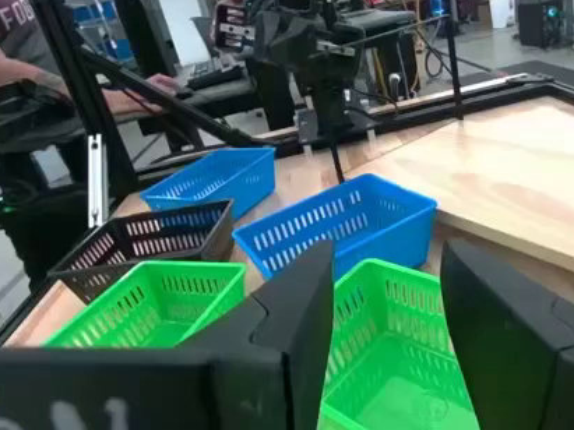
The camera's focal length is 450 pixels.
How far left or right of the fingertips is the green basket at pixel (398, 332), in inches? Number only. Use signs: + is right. +1.0
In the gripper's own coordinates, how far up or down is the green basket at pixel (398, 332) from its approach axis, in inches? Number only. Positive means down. +6.0
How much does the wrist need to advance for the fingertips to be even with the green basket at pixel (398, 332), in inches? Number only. 6.2
